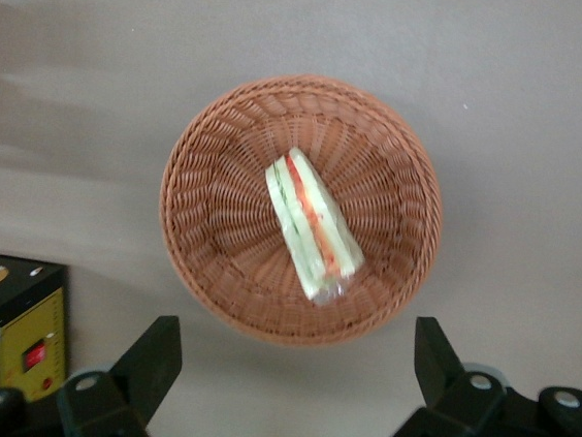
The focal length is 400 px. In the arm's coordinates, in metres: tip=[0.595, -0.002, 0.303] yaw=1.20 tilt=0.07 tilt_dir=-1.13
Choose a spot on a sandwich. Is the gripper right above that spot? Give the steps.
Sandwich: pixel (311, 223)
Spot straight below the gripper: (328, 196)
Gap right in the image ≈ -0.015 m
Gap up in the image ≈ -0.021 m
Image right, in the arm's axes = (cos(yaw), sin(yaw)) = (cos(1.20), sin(1.20)) = (0.362, 0.932)
Image up, in the arm's axes = (-sin(yaw), cos(yaw)) = (-0.932, 0.362)
Move = gap right × image right + gap up × image up = -0.015 × (0.362, 0.932) + (-0.021) × (-0.932, 0.362) = (0.014, -0.022) m
Goal = tip + move = (0.595, -0.002) + (0.014, -0.022) = (0.609, -0.024) m
Distance to move = √(0.014² + (-0.022)²) = 0.026 m
Lined up (within 0.02 m)? 0.026 ≥ 0.02, so no
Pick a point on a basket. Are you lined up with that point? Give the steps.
Basket: pixel (204, 251)
Spot straight below the gripper: (328, 196)
Gap right in the image ≈ -0.146 m
Gap up in the image ≈ -0.075 m
Image right, in the arm's axes = (cos(yaw), sin(yaw)) = (cos(1.20), sin(1.20)) = (0.362, 0.932)
Image up, in the arm's axes = (-sin(yaw), cos(yaw)) = (-0.932, 0.362)
Move = gap right × image right + gap up × image up = -0.146 × (0.362, 0.932) + (-0.075) × (-0.932, 0.362) = (0.017, -0.163) m
Goal = tip + move = (0.595, -0.002) + (0.017, -0.163) = (0.612, -0.165) m
Distance to move = √(0.017² + (-0.163)²) = 0.164 m
Lined up (within 0.02 m)? 0.164 ≥ 0.02, so no
